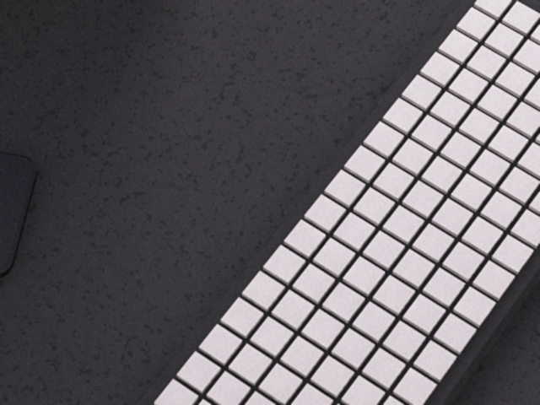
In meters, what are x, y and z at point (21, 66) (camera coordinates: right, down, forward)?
(-0.143, -0.078, 1.003)

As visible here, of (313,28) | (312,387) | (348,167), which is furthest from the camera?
(313,28)

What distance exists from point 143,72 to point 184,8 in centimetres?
5.1

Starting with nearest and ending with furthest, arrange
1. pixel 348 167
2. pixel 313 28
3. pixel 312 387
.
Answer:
1. pixel 312 387
2. pixel 348 167
3. pixel 313 28

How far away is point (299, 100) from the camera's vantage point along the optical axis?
0.993 metres

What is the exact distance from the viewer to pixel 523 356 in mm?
918

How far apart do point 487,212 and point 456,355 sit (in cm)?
8.5

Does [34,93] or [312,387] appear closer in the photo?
[312,387]

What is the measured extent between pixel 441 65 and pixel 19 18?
24.7 cm

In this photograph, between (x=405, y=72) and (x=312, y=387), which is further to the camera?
(x=405, y=72)

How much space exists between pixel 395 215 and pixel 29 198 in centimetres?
20.0

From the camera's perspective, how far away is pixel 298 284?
36.15 inches

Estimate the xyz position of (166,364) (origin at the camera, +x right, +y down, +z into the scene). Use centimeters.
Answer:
(-5.3, 8.3, 90.1)

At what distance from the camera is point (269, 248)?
932 millimetres

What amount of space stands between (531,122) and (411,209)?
0.285ft

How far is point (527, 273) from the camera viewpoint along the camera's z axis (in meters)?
0.926

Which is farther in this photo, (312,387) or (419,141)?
(419,141)

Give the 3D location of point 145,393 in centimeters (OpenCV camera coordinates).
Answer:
(-6.3, 9.7, 89.1)

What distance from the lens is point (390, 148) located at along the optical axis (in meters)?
0.959

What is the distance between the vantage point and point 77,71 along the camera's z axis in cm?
100.2

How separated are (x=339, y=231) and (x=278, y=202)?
45mm

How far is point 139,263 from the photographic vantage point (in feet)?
3.092

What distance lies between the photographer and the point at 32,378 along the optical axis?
0.909 m
